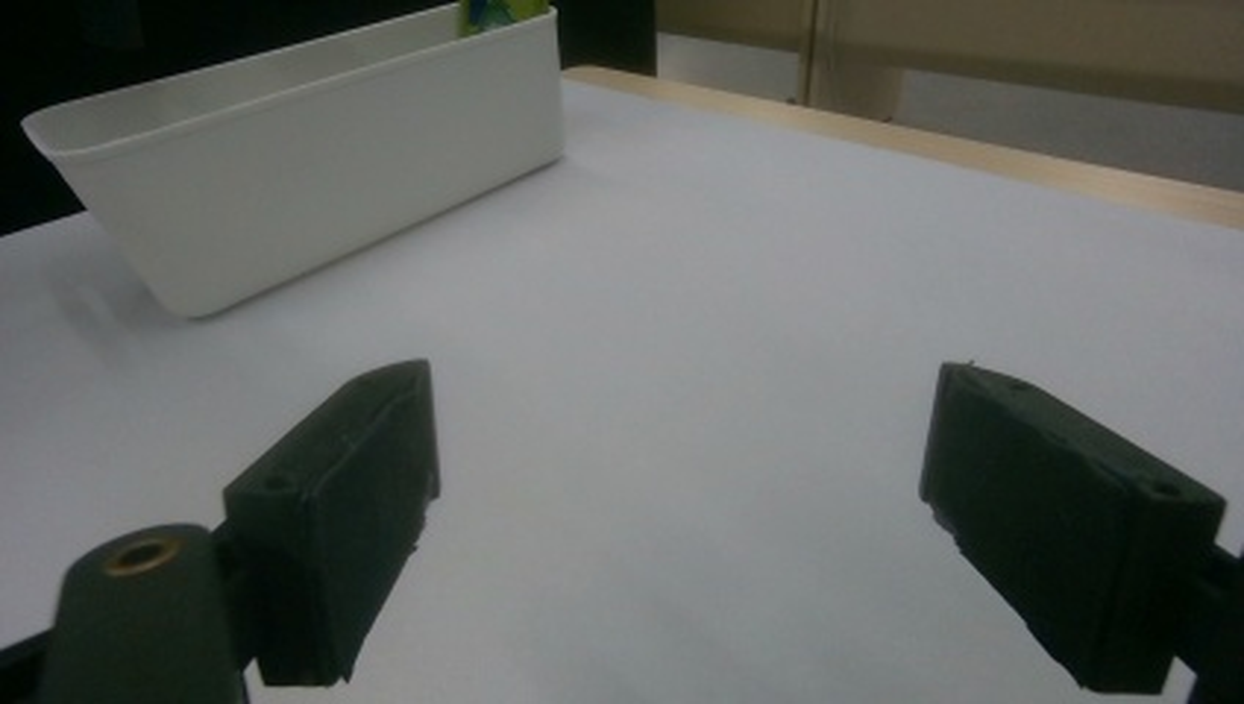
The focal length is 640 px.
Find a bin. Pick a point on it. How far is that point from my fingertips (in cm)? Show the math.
Where the fingertips would meet: pixel (671, 388), depth ≈ 11.2 cm
Bin: pixel (291, 162), depth ≈ 32.1 cm
Forward = object depth - fingertip depth = 32.1 - 11.2 = 20.9 cm
Right of the fingertips ≈ -17.5 cm
Down from the fingertips ≈ -10.2 cm
Total distance = √(forward² + right² + down²) = √(20.9² + (-17.5)² + (-10.2)²) = 29.1 cm
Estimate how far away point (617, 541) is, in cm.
20.8
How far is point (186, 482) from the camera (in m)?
0.245
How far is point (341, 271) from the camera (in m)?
0.359
